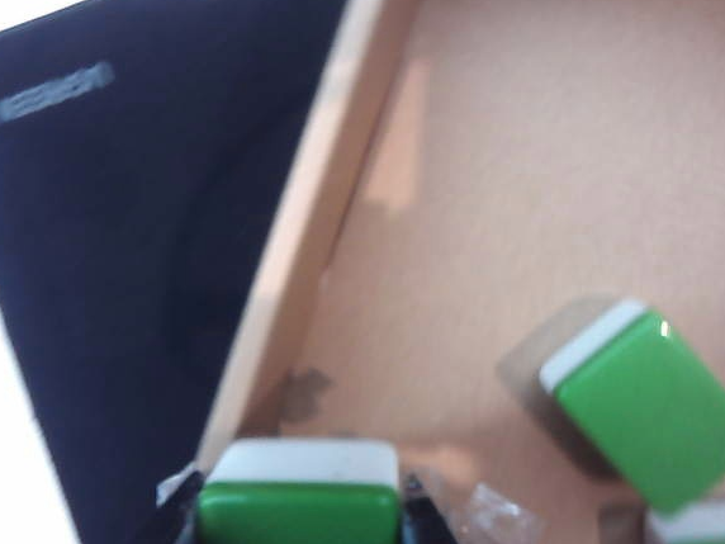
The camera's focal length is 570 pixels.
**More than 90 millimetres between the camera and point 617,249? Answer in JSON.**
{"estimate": true}

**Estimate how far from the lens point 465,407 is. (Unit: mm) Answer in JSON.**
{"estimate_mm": 170}

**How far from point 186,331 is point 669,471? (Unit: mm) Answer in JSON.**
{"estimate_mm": 138}

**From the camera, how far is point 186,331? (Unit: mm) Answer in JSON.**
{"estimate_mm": 176}

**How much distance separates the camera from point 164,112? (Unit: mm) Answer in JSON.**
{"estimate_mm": 170}

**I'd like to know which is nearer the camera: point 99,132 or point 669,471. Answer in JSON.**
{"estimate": "point 669,471"}

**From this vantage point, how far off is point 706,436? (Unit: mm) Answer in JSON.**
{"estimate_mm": 144}

